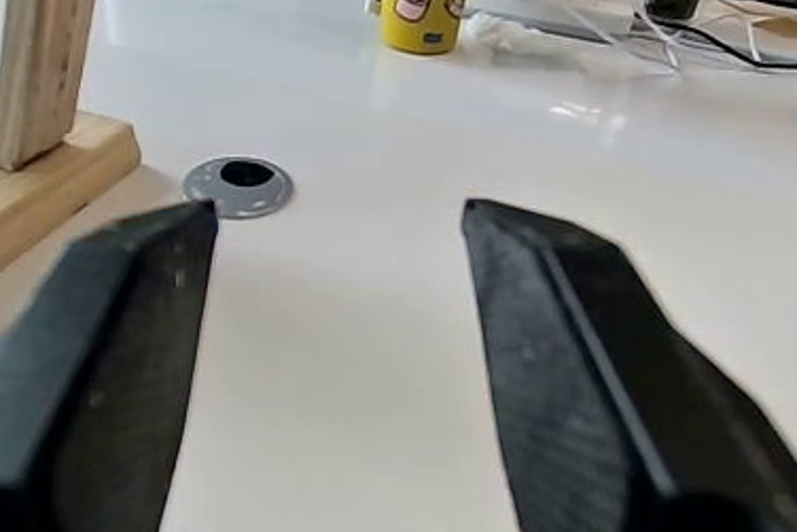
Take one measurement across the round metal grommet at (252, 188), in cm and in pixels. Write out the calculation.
Actual size ~ 5.8 cm
Endpoints: (183, 188), (293, 188)
Apparent size = 293 - 183 = 110 px
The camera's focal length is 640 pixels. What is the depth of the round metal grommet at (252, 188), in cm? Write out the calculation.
Distance from the camera = focal length * actual size / apparent size = 640 * 5.8 / 110 = 33.7 cm
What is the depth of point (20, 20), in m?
0.257
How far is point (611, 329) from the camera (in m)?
0.063
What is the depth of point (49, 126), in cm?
29.7
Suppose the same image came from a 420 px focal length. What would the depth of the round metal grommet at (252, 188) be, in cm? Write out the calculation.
Distance from the camera = focal length * actual size / apparent size = 420 * 5.8 / 110 = 22.1 cm
